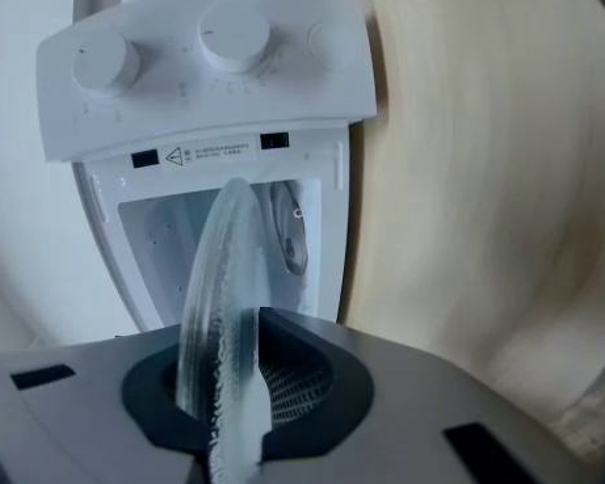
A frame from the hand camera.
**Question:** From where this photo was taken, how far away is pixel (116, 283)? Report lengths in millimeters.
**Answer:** 144mm or so.

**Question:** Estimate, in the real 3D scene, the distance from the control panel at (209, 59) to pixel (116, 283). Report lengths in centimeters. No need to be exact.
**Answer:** roughly 21cm

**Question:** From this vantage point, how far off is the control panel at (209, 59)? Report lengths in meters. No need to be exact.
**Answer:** About 0.07m from the camera.

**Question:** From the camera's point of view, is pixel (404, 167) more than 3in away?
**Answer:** Yes.

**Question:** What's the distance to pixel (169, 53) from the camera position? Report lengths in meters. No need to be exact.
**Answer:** Approximately 0.07m.

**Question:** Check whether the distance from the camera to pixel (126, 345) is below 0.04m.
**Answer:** No.

